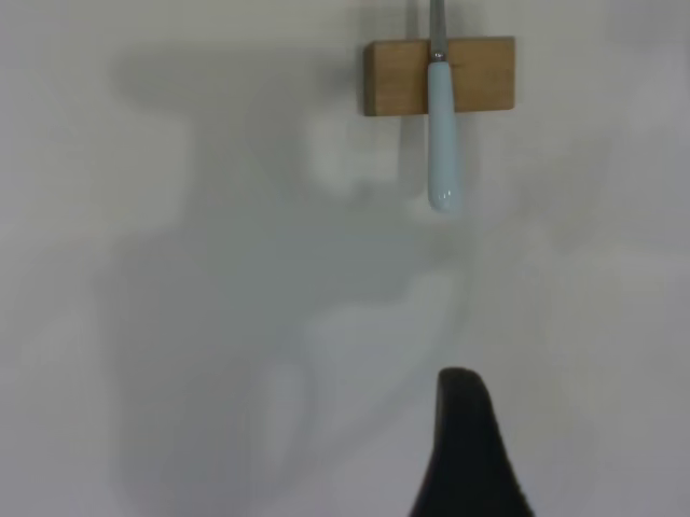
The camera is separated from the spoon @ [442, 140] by 0.287 m.
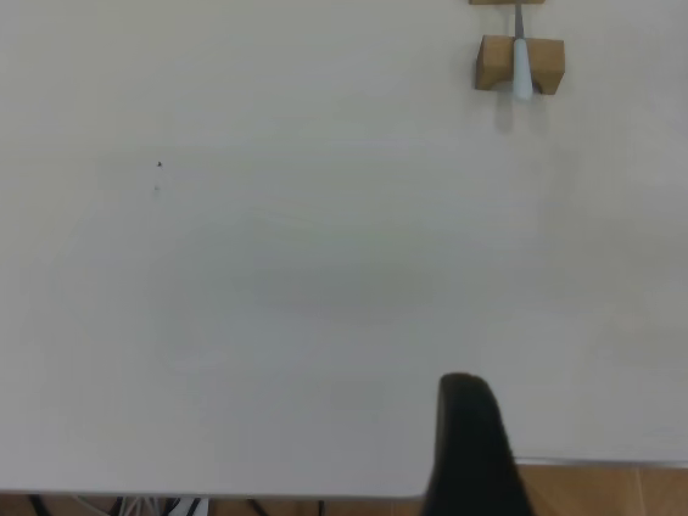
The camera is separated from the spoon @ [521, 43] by 0.552 m.
